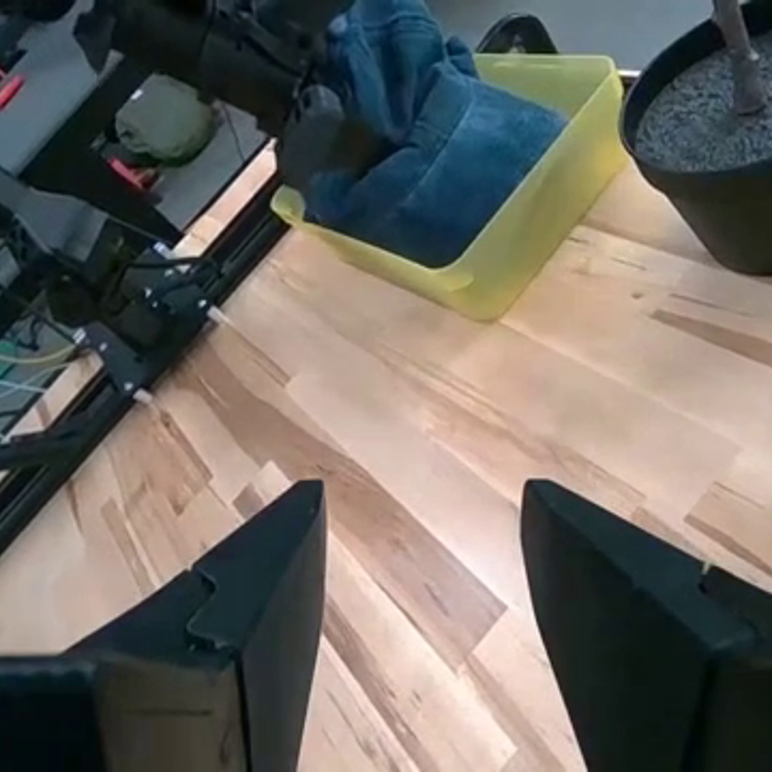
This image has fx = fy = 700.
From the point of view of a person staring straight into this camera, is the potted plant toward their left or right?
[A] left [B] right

A

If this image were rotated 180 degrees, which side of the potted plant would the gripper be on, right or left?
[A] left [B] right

B

